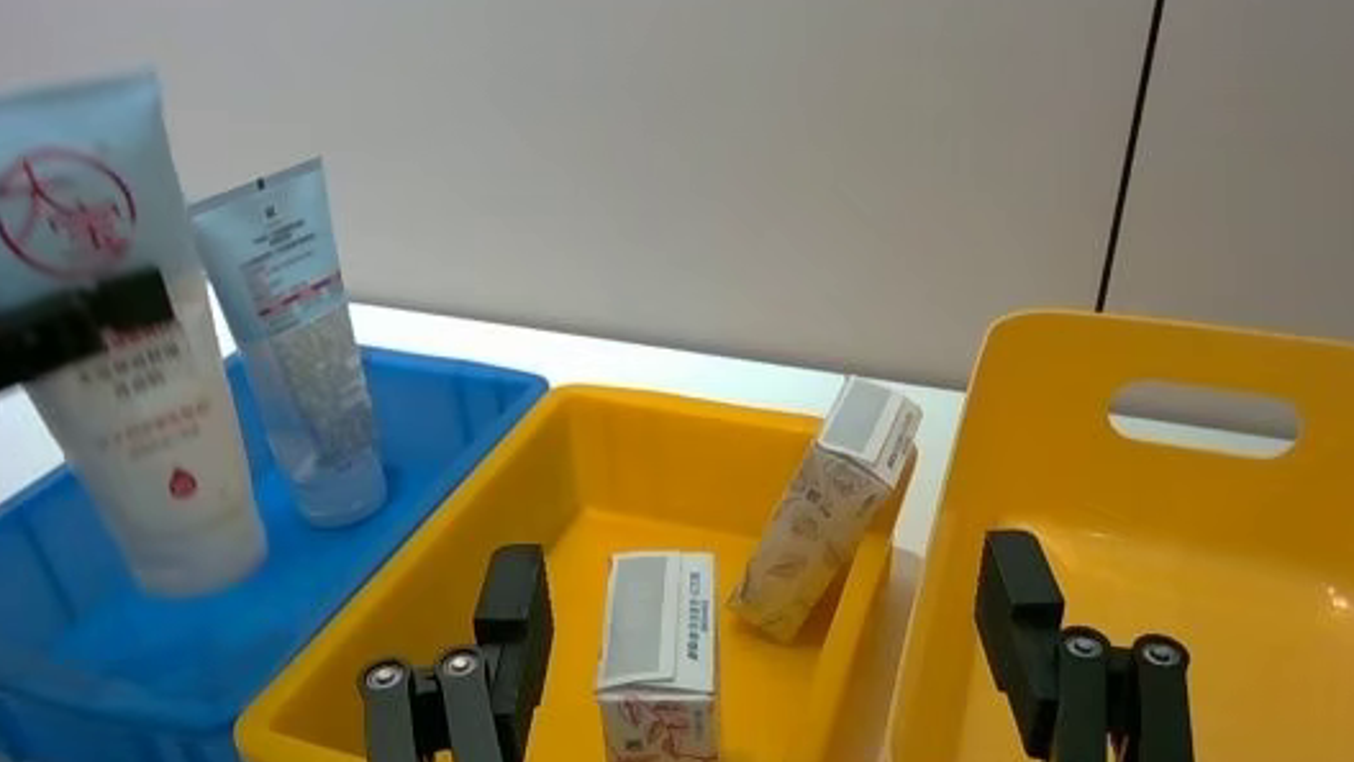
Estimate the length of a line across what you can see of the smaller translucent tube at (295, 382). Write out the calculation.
Physical span ≈ 15.9 cm
Edges: (254, 179), (325, 526)
Span in the image = √((325 − 254)² + (526 − 179)²) = 354 px
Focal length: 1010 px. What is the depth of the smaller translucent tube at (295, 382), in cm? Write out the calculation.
Distance = focal length × physical span / span in the image = 1010 × 15.9 / 354 = 45.4 cm
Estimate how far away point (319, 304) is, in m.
0.423
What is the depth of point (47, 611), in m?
0.440
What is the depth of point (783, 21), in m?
0.503
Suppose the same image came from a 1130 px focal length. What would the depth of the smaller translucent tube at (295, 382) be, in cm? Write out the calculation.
Distance = focal length × physical span / span in the image = 1130 × 15.9 / 354 = 50.8 cm
